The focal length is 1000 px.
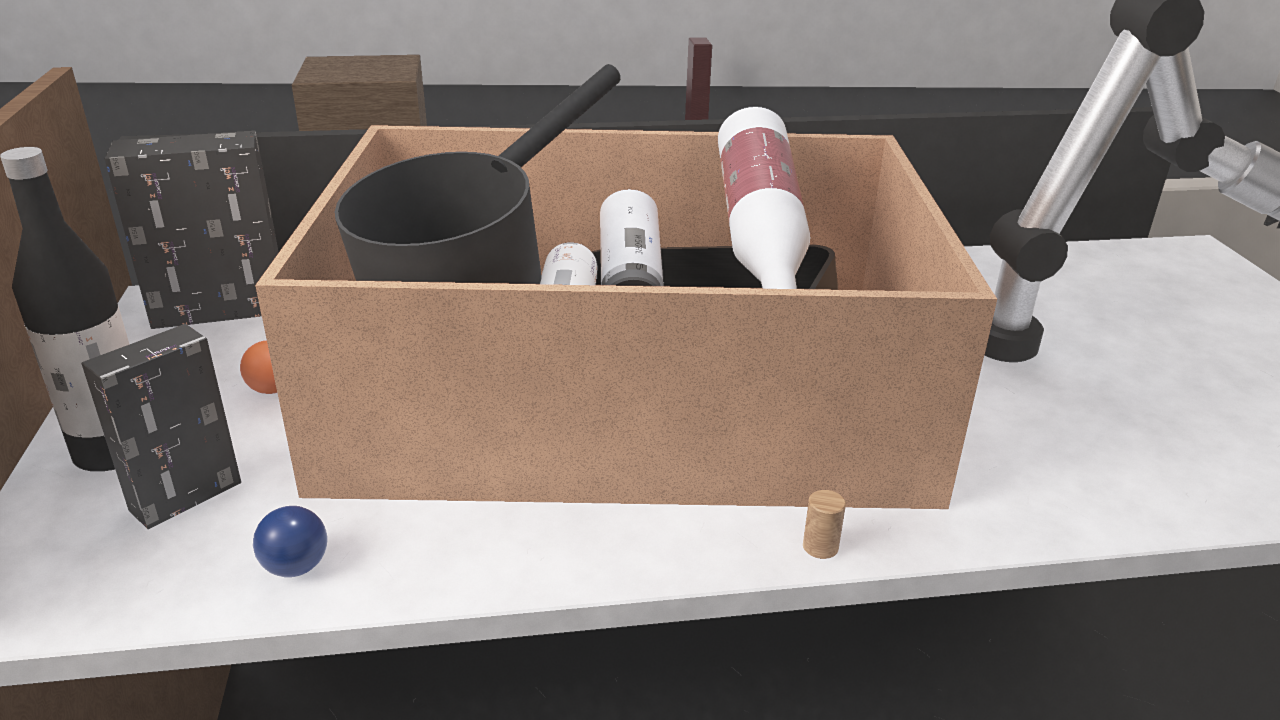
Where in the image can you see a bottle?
(62,306)

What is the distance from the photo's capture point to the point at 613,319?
0.822 m

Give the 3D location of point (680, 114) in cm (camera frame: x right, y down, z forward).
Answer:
(16.5, -100.3, 408.9)

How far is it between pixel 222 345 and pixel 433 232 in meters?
0.341

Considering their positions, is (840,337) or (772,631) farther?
(772,631)

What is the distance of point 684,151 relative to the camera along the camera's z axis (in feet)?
3.778

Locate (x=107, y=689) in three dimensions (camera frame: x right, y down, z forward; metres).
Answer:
(-0.603, 0.373, 1.133)

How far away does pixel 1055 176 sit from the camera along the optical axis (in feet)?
3.483

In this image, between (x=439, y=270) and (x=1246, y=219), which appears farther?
(x=1246, y=219)

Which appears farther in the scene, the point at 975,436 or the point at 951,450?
the point at 975,436

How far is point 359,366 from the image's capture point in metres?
0.847

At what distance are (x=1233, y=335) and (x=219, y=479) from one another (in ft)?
3.788

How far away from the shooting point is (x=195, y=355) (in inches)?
33.62

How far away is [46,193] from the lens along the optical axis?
83.8 centimetres

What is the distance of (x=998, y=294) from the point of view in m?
1.140

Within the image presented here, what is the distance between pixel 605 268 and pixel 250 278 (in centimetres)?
46.4

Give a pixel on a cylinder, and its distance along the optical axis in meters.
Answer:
(824, 524), 0.845 meters

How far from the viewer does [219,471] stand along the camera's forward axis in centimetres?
91.5

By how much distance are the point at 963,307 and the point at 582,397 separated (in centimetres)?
32.5
